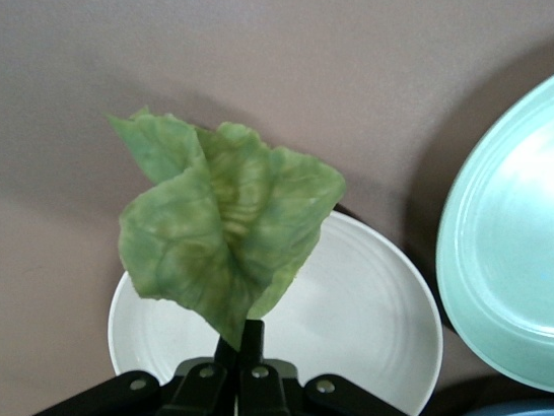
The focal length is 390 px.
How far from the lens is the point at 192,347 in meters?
0.258

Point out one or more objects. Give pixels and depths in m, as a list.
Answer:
- beige-pink plate (366, 335): 0.246 m
- wrinkled green lettuce (222, 234): 0.138 m

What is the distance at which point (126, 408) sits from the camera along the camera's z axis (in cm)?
10.1

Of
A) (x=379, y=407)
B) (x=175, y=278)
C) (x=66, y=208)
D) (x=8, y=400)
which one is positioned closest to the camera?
(x=379, y=407)

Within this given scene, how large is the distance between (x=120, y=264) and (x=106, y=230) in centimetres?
2.4

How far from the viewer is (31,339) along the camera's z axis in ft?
0.891

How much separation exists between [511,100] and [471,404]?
20.2 cm

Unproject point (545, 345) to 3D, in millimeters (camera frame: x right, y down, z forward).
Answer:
(160, 82, 237)

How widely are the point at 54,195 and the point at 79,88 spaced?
6.7 centimetres

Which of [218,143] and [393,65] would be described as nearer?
[218,143]

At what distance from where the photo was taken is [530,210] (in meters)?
0.215

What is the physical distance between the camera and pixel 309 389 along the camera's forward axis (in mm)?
110

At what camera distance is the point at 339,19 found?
0.196 meters

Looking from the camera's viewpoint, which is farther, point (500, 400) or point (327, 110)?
point (500, 400)

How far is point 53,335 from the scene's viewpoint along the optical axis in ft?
0.885

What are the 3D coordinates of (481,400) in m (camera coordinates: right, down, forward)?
(0.140, 0.132, 0.270)

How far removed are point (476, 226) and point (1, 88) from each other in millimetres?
273

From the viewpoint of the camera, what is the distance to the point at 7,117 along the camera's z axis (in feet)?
0.719
